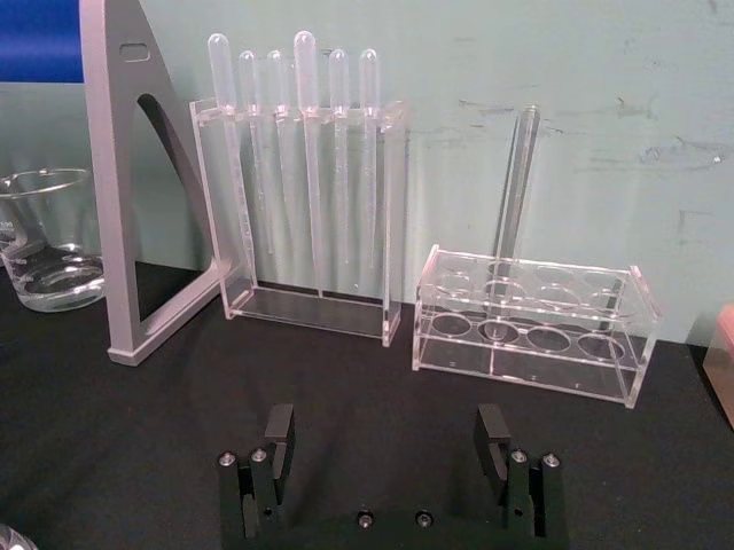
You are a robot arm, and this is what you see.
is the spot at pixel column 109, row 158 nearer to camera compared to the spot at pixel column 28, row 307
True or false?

true

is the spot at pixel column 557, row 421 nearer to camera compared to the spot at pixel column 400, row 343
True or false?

true

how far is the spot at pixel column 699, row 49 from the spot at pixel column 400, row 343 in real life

roughly 11.2 inches

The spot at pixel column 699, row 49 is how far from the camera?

roughly 11.1 inches

